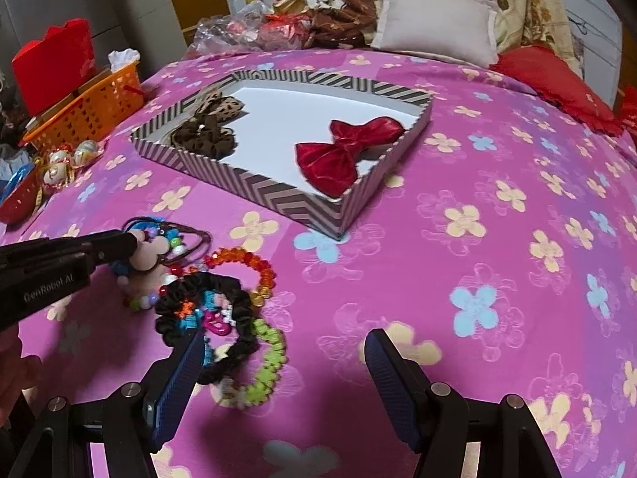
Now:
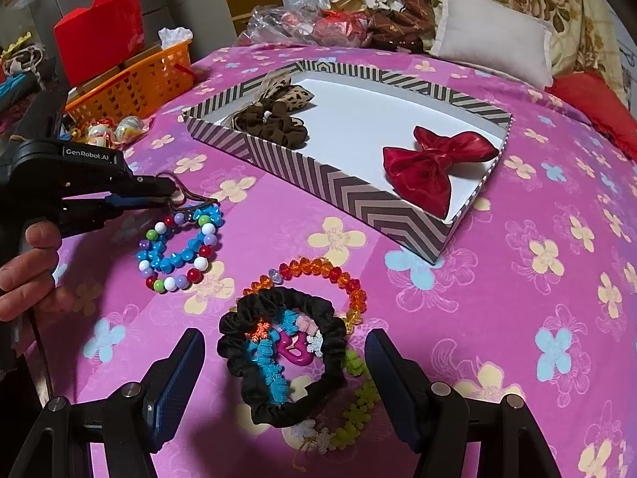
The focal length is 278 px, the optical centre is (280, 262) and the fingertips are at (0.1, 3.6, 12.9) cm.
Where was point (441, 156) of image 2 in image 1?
[351, 144]
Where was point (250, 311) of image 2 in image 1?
[175, 293]
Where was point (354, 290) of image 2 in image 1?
[264, 269]
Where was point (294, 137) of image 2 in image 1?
[222, 146]
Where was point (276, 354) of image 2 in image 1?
[203, 328]
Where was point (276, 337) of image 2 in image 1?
[201, 314]
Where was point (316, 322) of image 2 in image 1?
[226, 297]
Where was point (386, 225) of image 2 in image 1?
[292, 211]
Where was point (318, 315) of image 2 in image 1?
[226, 290]
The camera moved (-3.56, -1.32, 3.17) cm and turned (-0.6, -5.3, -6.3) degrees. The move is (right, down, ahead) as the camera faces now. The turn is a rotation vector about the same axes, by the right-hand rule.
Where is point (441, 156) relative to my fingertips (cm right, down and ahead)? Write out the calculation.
Match in image 1: (351, 144)
Lens distortion: too large to triangulate
Depth by eye ≈ 18.4 cm
Right of the camera ≈ 13.0 cm
Down from the camera ≈ -8.5 cm
From the fingertips = (right, down, depth) - fingertips = (13.0, -8.5, 18.4) - (0.1, 3.6, 12.9) = (12.9, -12.1, 5.5) cm
Between the fingers? no
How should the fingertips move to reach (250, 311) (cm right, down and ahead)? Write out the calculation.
Match in image 1: (175, 293)
Lens distortion: too large to triangulate
Depth by eye ≈ 13.6 cm
Right of the camera = (x - centre x) × depth / focal length = (250 - 280) × 13.6 / 278 = -1.5 cm
Down from the camera = (y - centre y) × depth / focal length = (311 - 262) × 13.6 / 278 = 2.4 cm
From the fingertips = (right, down, depth) - fingertips = (-1.5, 2.4, 13.6) - (0.1, 3.6, 12.9) = (-1.6, -1.2, 0.7) cm
Between the fingers? maybe
